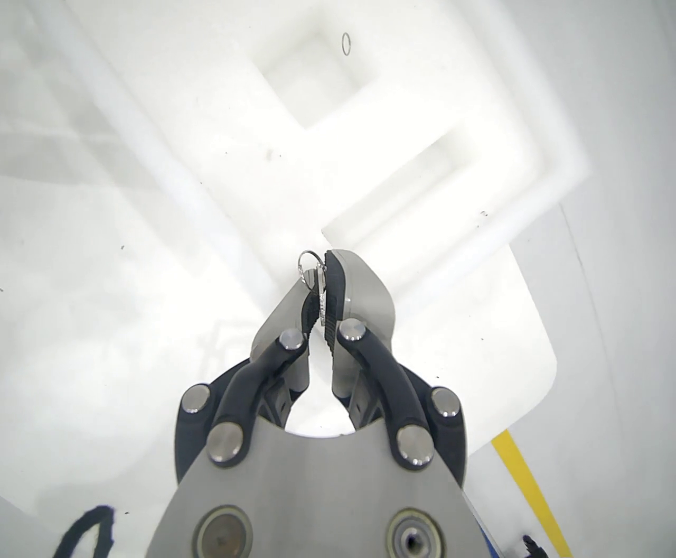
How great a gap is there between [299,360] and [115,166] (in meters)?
0.194

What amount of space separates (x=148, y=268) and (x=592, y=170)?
1409mm

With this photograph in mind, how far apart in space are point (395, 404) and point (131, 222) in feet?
0.689

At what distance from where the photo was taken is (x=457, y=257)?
192 millimetres

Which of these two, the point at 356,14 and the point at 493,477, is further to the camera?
the point at 493,477

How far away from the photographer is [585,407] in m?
1.201

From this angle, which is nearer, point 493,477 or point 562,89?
point 562,89

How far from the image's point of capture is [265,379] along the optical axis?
0.241 feet

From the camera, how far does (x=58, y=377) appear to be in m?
0.198

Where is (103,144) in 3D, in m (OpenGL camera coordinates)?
(-0.156, 0.087, -0.163)

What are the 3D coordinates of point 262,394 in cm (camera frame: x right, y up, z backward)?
(-1.9, -3.5, -7.0)

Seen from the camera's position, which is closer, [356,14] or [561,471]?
[356,14]

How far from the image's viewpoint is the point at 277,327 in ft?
0.310

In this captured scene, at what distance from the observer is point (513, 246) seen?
910 mm

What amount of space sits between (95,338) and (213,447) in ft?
0.712

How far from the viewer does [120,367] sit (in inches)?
8.04

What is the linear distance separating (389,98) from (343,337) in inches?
6.35

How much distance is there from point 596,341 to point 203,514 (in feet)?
5.591

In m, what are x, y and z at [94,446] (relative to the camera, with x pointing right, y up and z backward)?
(-0.223, -0.169, -0.219)

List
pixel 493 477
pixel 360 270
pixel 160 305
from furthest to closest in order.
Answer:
pixel 493 477 > pixel 160 305 > pixel 360 270

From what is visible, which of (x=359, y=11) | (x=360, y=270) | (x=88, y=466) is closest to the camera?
(x=360, y=270)

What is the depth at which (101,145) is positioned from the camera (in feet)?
0.536

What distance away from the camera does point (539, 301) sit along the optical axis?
986mm
